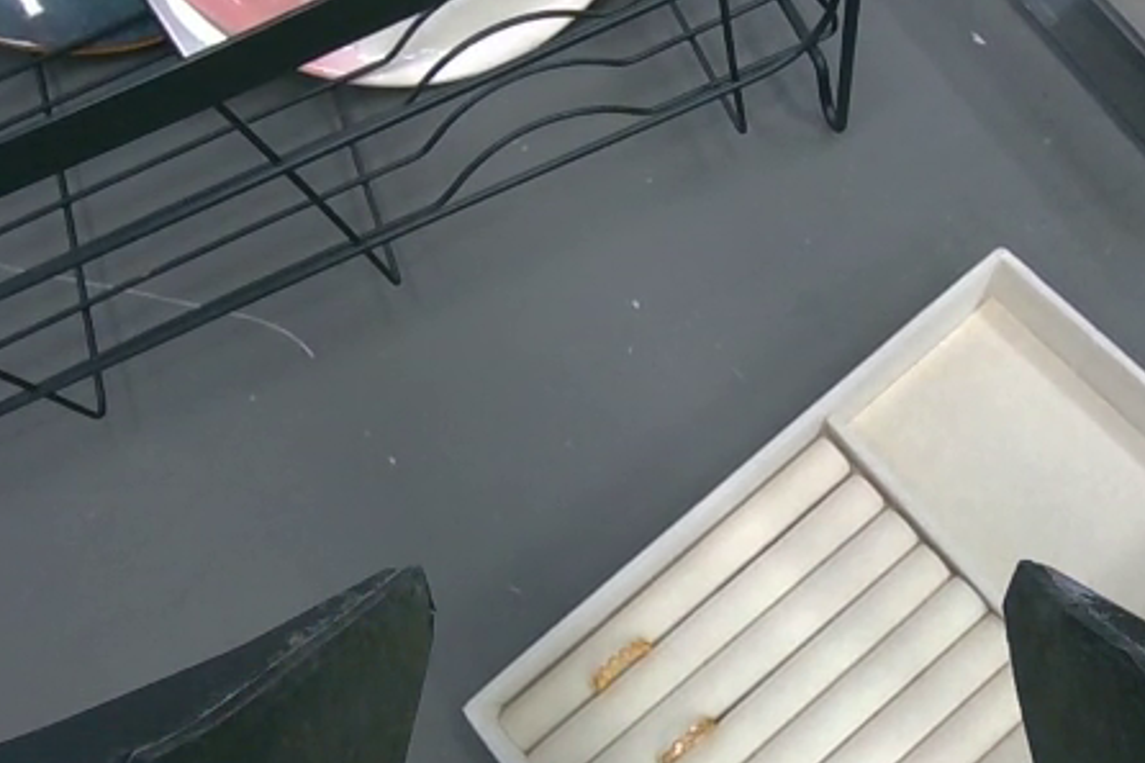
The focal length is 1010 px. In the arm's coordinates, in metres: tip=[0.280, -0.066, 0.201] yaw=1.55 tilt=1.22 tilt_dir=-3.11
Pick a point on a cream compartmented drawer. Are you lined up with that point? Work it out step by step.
Cream compartmented drawer: at (763, 738)
Spot straight below the gripper: (792, 711)
Error right in the picture: about -0.009 m
Error up in the picture: about -0.008 m
Picture right, in the arm's axes = (cos(yaw), sin(yaw)) = (cos(1.55), sin(1.55)) = (0.021, 1.000)
Picture up, in the arm's axes = (-sin(yaw), cos(yaw)) = (-1.000, 0.021)
Move = error right * picture right + error up * picture up = -0.009 * (0.021, 1.000) + (-0.008) * (-1.000, 0.021) = (0.008, -0.009) m
New position = tip + move = (0.280, -0.066) + (0.008, -0.009) = (0.288, -0.075) m
Distance to move = sqrt(0.008^2 + (-0.009)^2) = 0.012 m
Lined up (within 0.02 m)? 0.012 < 0.02, so yes
